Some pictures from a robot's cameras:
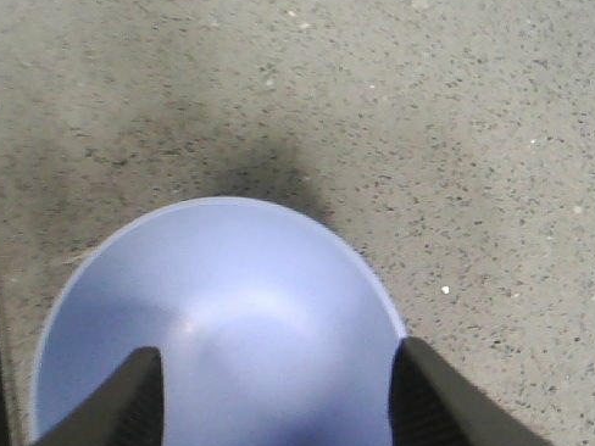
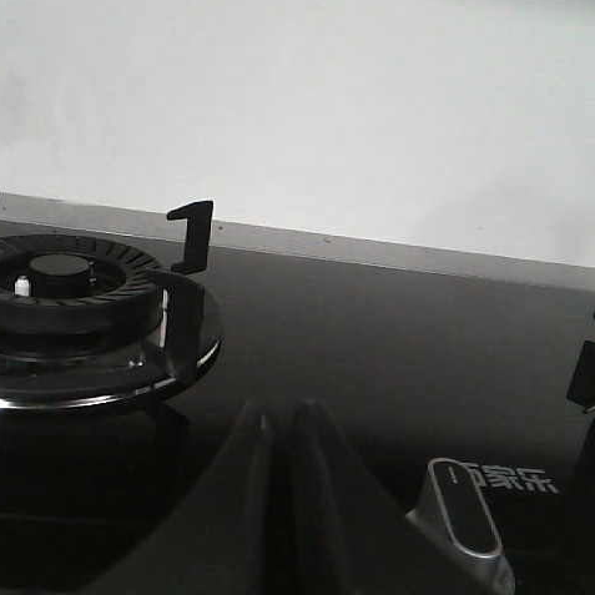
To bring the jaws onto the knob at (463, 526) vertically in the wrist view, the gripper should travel 6 cm down.
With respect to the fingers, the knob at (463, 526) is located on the right.
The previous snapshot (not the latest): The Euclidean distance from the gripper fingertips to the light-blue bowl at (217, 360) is 18 cm.
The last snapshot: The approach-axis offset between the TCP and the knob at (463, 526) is 4 cm.
